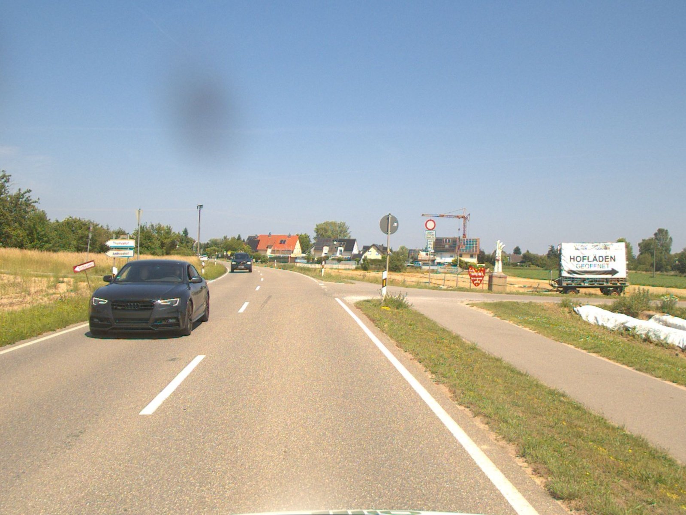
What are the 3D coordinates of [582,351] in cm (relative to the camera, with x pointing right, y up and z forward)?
(490, -183, 1430)

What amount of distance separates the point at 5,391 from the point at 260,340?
5.36 metres

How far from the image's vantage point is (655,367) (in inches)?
488

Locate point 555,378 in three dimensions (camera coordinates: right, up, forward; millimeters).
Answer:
(3167, -1718, 10372)

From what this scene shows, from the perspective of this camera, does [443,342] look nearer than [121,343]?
No

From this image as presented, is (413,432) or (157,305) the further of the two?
(157,305)

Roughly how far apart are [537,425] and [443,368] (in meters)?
2.88

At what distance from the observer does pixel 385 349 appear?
37.7ft

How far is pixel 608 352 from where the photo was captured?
14.2 metres

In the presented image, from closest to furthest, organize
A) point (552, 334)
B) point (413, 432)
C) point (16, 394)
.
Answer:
point (413, 432) → point (16, 394) → point (552, 334)

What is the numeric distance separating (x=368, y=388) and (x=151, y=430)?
2940 millimetres

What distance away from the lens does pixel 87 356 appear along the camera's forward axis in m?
10.2

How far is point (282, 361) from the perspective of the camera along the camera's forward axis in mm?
10006

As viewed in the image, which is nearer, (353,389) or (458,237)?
(353,389)

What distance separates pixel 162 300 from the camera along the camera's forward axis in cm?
1360

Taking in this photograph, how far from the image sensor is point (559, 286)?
132 ft

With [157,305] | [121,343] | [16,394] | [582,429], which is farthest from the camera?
[157,305]

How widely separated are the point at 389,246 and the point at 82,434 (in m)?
16.6

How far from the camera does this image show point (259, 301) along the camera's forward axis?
74.5 ft

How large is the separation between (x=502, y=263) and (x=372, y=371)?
32338 millimetres

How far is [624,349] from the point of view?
47.2 feet

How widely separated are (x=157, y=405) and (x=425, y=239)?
31.8 meters

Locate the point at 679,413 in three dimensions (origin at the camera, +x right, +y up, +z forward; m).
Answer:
(4.05, -1.79, 8.42)
